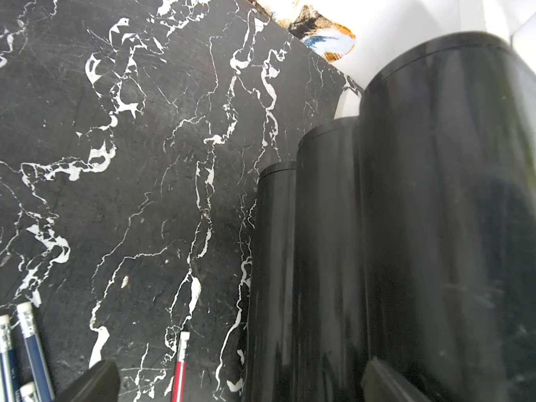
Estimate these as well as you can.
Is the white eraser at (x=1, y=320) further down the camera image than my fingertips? No
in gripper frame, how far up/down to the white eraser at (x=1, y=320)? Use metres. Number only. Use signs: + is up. -0.03
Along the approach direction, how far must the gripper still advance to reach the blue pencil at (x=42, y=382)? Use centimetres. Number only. 4
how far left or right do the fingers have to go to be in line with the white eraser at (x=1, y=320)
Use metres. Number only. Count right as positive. -0.14
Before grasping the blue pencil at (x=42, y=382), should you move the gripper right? No
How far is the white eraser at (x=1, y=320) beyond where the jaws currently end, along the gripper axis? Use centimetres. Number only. 5
